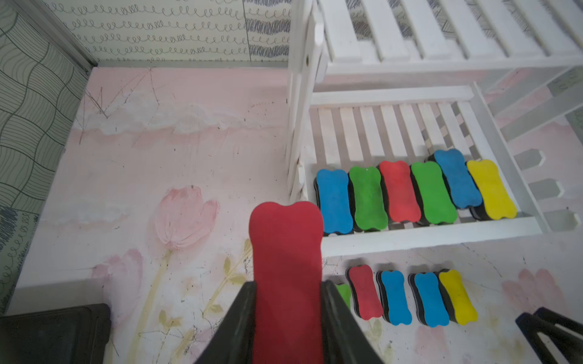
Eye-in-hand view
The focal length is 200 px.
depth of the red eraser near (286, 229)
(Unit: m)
I'd say 0.10 meters.
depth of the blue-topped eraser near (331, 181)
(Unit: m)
I'd say 0.24 meters.
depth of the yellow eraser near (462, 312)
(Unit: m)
I'd say 0.32 meters.
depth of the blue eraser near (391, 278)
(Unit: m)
I'd say 0.33 meters.
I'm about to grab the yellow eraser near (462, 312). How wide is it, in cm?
4 centimeters wide.
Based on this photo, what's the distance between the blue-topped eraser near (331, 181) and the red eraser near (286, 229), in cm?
15 centimeters
